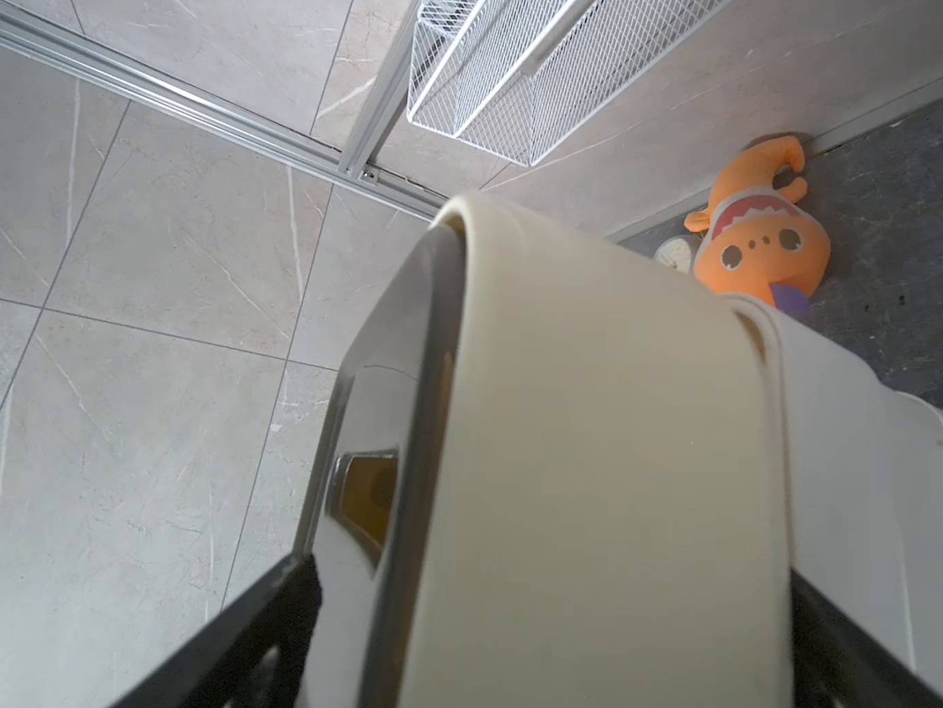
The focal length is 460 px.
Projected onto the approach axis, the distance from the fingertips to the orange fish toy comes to 35.7 cm.
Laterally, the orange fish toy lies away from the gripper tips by 21.3 cm to the right.
